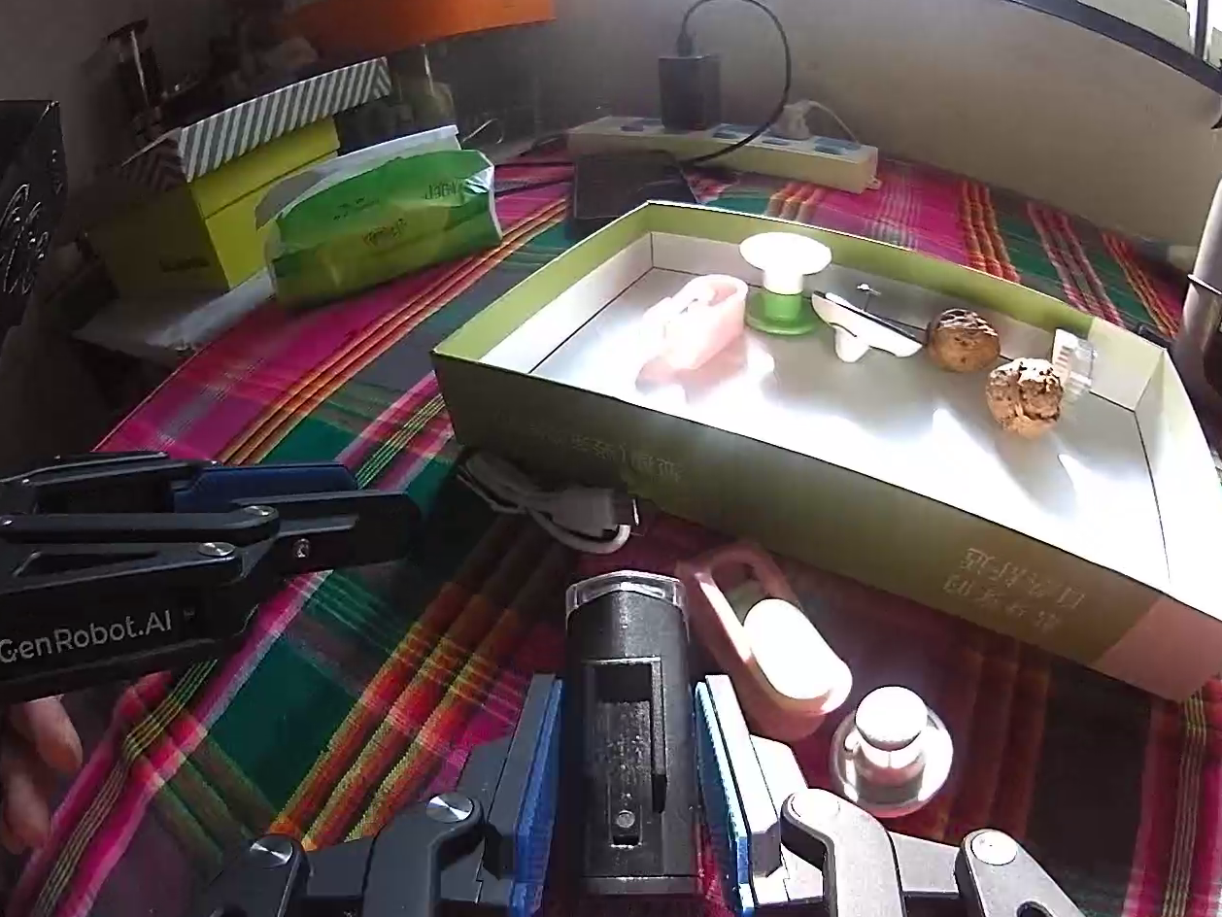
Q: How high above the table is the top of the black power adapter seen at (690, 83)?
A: approx. 0.087 m
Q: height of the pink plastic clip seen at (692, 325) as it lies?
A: approx. 0.021 m
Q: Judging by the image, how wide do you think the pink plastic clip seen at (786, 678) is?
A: approx. 0.021 m
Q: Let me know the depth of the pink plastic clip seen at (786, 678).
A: approx. 0.111 m
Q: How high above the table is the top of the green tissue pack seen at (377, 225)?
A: approx. 0.054 m
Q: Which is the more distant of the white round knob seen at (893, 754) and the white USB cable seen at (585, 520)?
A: the white USB cable
